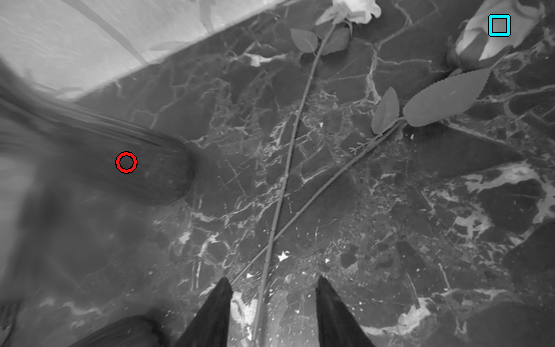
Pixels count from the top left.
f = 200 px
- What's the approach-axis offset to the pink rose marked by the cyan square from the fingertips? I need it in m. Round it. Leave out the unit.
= 0.15
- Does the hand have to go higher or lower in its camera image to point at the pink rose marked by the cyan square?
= up
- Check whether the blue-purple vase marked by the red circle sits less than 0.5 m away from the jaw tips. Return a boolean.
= True
